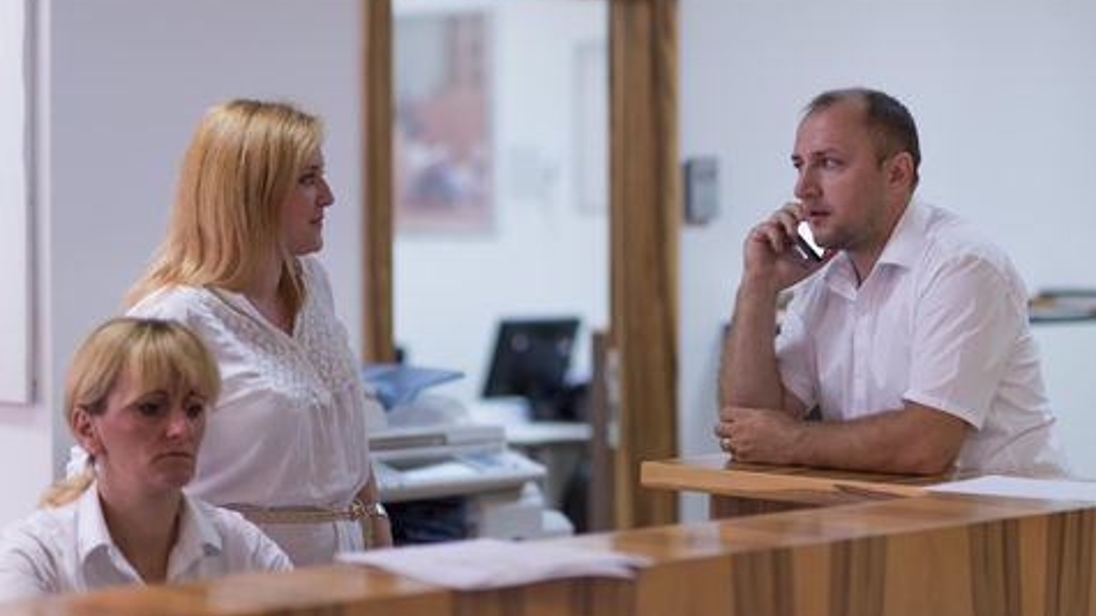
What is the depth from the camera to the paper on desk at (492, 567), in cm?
222.1
